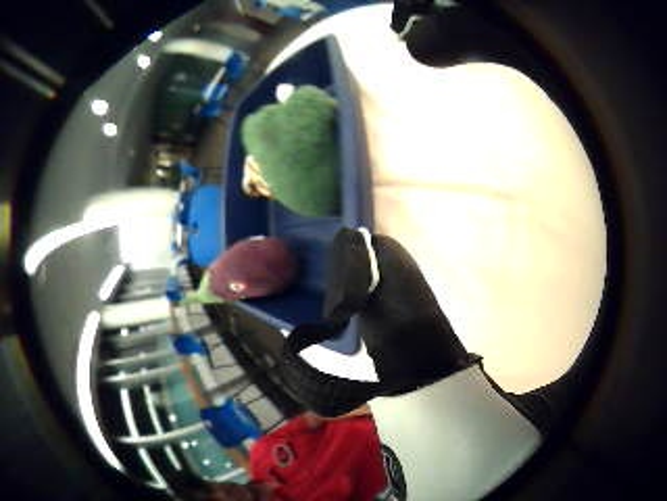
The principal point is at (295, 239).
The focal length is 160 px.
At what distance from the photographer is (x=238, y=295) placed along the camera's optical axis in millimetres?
220

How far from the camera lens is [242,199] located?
0.929 ft

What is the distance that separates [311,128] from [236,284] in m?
0.205

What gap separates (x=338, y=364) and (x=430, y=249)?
0.768 ft

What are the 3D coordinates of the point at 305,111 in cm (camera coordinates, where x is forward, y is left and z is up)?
(12.0, -0.8, 11.5)

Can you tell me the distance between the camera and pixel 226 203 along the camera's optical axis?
0.867 feet

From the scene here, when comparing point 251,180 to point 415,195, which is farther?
point 251,180

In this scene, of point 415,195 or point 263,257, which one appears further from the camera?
point 263,257

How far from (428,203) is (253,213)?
0.273m

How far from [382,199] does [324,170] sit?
86 mm

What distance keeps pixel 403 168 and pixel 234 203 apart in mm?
263

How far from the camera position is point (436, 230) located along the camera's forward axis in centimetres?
14.0

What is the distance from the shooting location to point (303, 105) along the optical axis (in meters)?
0.119

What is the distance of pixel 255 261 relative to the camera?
0.220 meters

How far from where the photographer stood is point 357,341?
0.368ft

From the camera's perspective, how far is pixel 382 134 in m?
0.168

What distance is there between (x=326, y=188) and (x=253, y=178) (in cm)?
13.3

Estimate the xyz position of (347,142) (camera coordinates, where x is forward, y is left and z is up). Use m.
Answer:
(0.111, -0.039, 0.075)

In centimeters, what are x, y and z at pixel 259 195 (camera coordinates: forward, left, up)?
(30.4, 7.2, 8.7)

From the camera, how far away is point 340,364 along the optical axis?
0.227m
